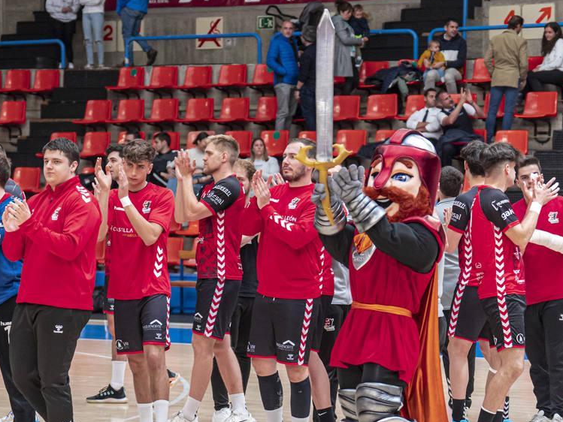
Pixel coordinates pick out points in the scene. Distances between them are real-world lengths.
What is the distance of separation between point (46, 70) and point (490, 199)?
1456cm

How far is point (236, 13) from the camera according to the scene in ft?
67.9

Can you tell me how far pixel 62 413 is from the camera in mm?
6543

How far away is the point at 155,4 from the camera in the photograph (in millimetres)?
21527

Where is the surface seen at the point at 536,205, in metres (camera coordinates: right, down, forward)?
(1.50, -0.03, 6.97)

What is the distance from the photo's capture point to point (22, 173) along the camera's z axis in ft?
61.3

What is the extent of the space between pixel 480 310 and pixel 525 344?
2.34 ft

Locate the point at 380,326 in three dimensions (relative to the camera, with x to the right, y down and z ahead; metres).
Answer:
(0.50, 0.58, 5.89)

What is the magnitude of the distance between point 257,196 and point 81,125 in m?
12.9

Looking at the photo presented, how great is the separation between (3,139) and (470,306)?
14.4 meters

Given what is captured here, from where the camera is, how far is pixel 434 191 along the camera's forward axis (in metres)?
6.05

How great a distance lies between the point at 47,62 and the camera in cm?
2115

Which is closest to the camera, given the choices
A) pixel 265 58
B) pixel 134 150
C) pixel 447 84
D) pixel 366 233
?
pixel 366 233

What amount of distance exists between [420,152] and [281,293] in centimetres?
154

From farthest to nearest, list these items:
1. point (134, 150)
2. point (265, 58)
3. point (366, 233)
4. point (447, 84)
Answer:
point (265, 58)
point (447, 84)
point (134, 150)
point (366, 233)

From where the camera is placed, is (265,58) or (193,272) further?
(265,58)

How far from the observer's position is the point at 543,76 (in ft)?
54.0

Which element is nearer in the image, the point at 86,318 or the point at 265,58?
the point at 86,318

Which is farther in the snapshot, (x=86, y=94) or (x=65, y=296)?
(x=86, y=94)

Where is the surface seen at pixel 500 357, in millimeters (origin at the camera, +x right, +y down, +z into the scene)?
(1376, 920, 7429)

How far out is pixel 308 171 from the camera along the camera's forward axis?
7.15m

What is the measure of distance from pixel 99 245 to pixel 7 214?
1851 mm

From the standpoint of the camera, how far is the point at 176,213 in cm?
778
